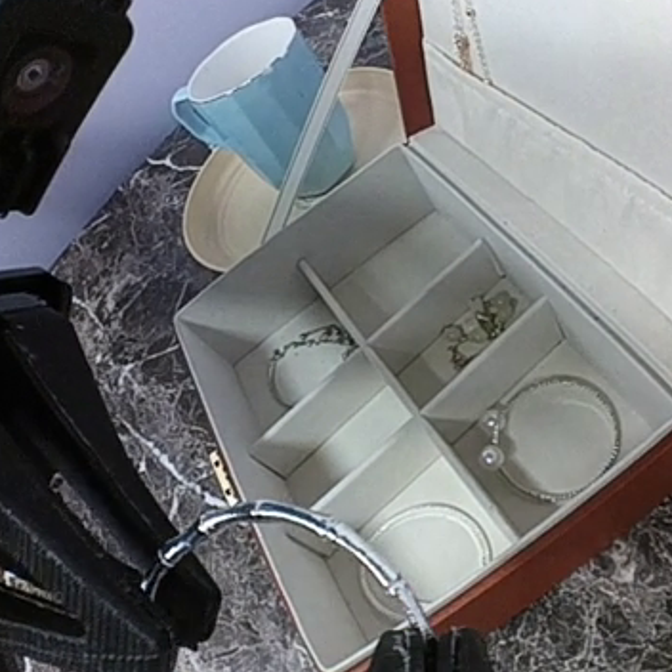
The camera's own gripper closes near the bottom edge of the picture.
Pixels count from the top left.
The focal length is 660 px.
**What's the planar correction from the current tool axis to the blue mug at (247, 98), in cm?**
10.9 centimetres left and 5.1 centimetres up

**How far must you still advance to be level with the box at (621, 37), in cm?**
approximately 14.8 centimetres

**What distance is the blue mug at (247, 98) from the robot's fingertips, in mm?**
approximately 346 millimetres

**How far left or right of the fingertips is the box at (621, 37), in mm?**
61 millimetres right

